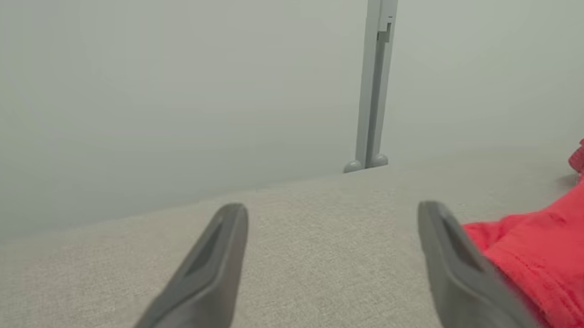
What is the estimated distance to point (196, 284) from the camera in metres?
0.075

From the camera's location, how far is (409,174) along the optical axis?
19.15 inches

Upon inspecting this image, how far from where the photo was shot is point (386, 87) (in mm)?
844

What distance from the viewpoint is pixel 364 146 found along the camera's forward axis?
87.3cm

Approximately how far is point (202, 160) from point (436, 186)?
0.407 metres

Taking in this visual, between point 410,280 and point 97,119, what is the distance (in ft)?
1.687

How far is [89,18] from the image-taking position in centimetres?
59.5

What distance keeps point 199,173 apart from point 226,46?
208 millimetres

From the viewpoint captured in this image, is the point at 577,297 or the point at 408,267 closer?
the point at 577,297

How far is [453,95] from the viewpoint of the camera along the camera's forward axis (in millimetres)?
929

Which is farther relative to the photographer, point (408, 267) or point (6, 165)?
point (6, 165)

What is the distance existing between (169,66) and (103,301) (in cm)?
44.2

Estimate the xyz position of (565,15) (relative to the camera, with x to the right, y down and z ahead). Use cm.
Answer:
(67.3, -36.9, 100.2)

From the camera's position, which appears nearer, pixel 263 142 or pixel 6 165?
pixel 6 165

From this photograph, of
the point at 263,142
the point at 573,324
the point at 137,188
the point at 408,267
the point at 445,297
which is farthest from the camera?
the point at 263,142

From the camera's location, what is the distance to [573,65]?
1082 millimetres

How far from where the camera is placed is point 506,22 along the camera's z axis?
0.920 meters

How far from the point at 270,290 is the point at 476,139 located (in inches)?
34.06

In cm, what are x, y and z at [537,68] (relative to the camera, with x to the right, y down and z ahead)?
(61.2, -23.9, 102.2)

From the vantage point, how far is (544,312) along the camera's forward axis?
236 millimetres

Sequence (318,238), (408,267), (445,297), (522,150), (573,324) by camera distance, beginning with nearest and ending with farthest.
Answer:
(445,297), (573,324), (408,267), (318,238), (522,150)

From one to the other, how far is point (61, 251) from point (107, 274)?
0.195 feet

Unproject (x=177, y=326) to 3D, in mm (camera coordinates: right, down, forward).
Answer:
(-18, 25, 68)
